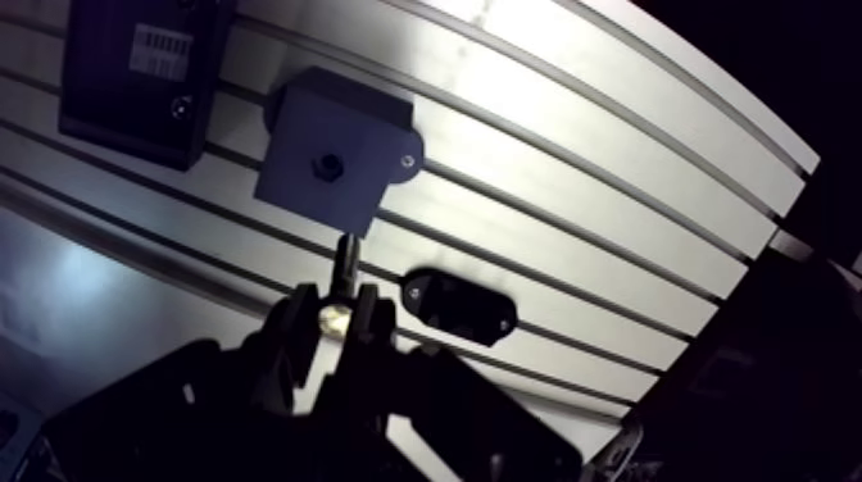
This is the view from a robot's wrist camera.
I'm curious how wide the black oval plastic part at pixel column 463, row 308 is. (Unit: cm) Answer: I'd estimate 4.6 cm.
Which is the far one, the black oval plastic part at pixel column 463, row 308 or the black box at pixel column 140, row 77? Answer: It would be the black oval plastic part.
